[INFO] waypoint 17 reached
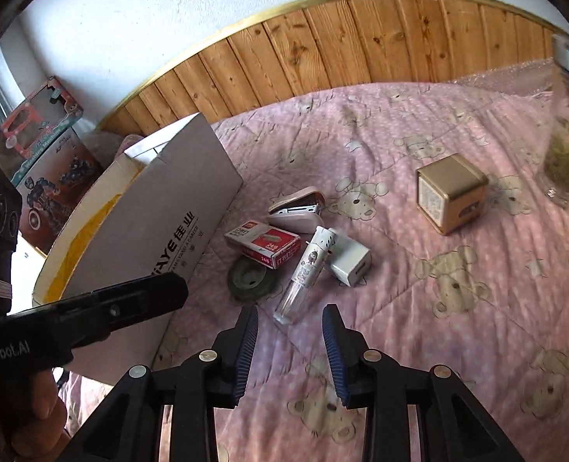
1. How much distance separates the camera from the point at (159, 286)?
It's about 10.0 centimeters away.
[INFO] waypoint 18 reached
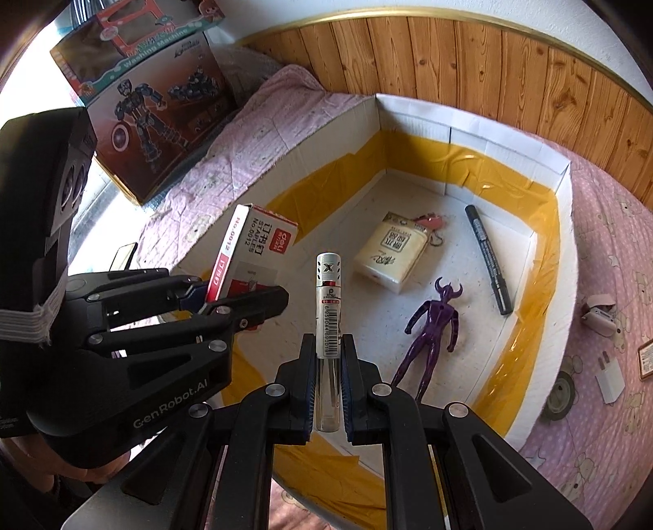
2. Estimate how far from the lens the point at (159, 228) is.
Roughly 41.2 centimeters from the viewpoint.
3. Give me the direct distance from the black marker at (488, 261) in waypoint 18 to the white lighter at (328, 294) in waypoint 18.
It comes to 19.8 centimeters.
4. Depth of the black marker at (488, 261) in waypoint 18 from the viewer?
The camera is 21.7 centimeters from the black marker at (488, 261) in waypoint 18.
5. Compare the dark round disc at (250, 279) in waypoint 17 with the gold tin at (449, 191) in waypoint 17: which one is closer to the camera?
The gold tin is in front.
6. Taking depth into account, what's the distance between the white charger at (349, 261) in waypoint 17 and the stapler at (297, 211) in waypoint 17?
~7.9 centimeters
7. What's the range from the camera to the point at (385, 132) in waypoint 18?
26.2 centimeters, roughly.
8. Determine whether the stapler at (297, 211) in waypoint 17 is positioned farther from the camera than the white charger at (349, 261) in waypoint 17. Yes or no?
yes
